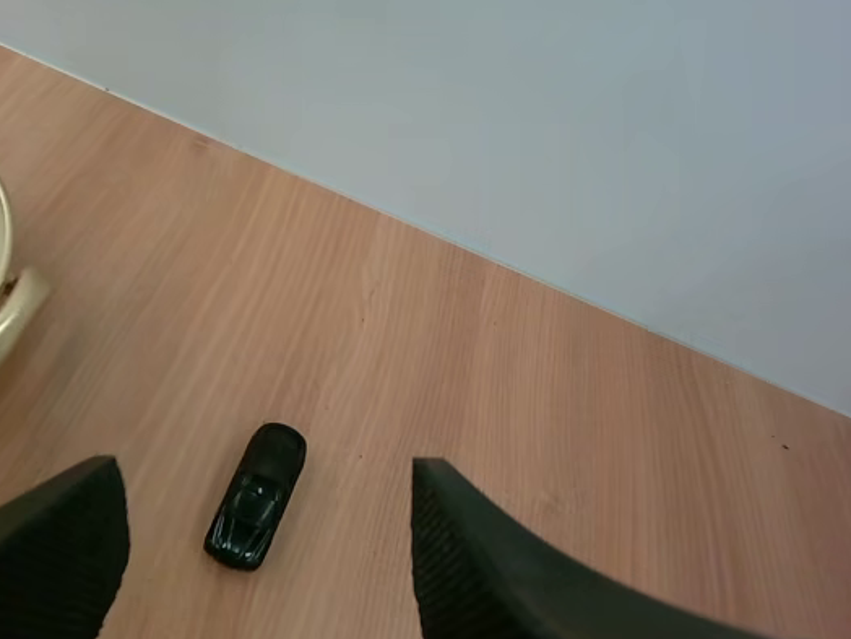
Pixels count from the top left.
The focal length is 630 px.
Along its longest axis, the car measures 6.7 centimeters.
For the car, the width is 2.7 centimeters.
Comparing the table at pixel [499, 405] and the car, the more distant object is the table.
